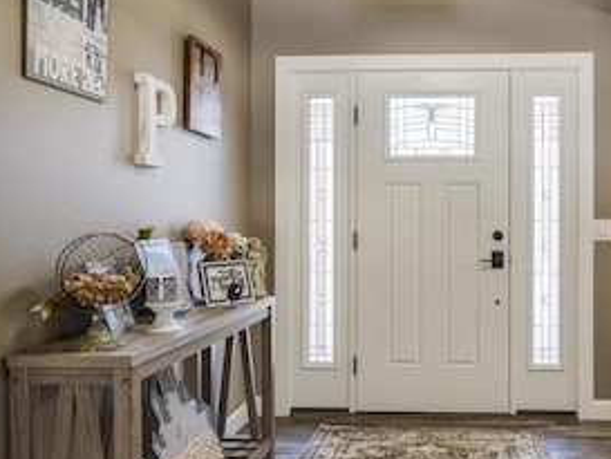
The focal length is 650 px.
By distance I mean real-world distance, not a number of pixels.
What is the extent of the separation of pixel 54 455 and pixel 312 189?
2.45 m

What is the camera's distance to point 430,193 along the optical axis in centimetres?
393

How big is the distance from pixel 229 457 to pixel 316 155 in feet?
6.15

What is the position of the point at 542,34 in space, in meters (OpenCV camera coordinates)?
(1.44, -1.19, 3.71)

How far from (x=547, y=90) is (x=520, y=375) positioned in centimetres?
176

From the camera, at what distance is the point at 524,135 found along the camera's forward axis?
3.77 meters

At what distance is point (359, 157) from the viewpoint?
404cm

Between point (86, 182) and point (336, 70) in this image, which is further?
point (336, 70)

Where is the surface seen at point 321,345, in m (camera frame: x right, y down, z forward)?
(0.13, 0.73, 4.18)

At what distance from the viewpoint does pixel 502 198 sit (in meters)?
3.82

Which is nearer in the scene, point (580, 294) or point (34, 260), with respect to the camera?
point (34, 260)

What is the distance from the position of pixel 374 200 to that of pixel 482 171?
0.69m

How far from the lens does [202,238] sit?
3013 mm

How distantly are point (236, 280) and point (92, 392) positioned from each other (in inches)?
45.4

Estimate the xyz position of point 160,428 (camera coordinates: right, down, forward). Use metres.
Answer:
(-0.50, 0.72, 2.52)

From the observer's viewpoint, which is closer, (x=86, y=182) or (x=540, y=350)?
(x=86, y=182)

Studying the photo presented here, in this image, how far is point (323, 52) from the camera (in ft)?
13.3

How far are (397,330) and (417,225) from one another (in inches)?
26.4

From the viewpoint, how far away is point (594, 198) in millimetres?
3665

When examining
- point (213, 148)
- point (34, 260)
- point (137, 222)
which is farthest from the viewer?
point (213, 148)

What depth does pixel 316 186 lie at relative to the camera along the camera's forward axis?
163 inches

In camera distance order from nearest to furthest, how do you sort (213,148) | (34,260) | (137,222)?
1. (34,260)
2. (137,222)
3. (213,148)

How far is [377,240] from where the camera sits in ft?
13.2
